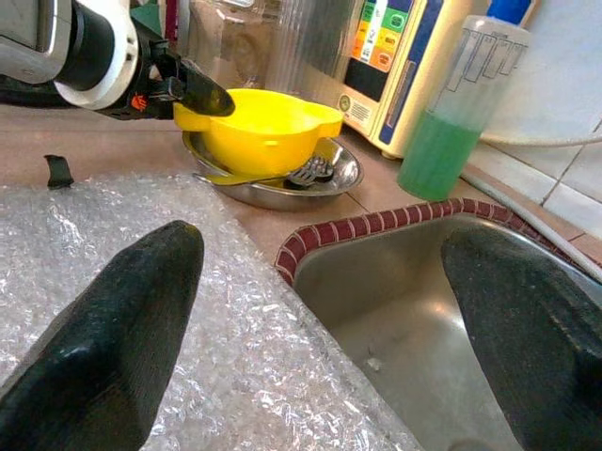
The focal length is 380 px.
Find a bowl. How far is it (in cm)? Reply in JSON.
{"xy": [270, 135], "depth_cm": 28.6}
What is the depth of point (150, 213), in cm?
24.0
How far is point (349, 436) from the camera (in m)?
0.142
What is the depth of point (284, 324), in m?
0.183
